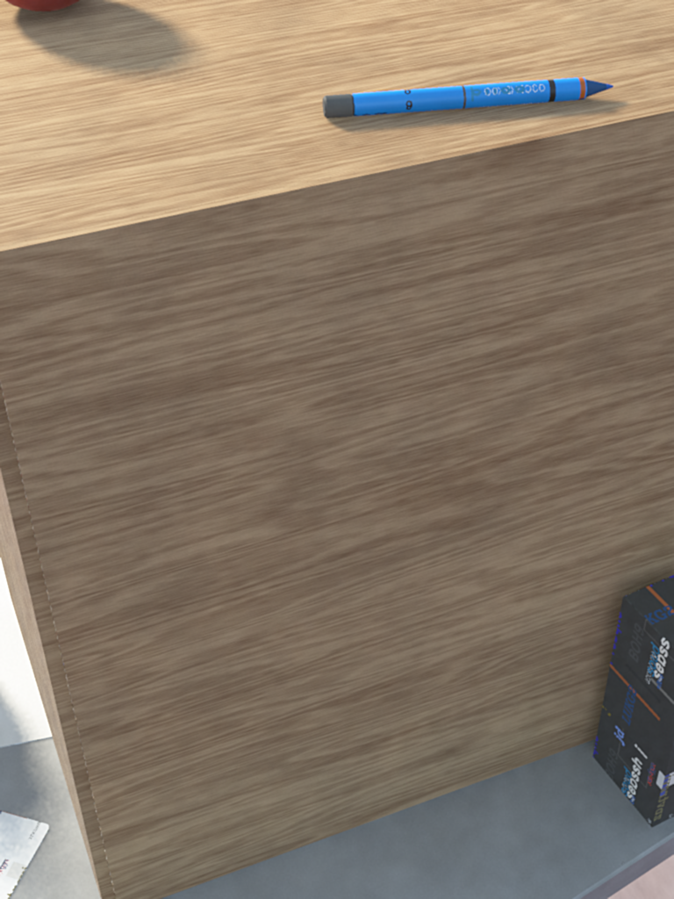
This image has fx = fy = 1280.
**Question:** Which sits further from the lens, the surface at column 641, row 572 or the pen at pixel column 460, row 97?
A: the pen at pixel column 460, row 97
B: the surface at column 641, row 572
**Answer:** B: the surface at column 641, row 572

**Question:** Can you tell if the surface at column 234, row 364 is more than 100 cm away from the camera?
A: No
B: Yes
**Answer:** A: No

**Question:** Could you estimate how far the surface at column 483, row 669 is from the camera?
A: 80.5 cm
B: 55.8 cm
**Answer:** A: 80.5 cm

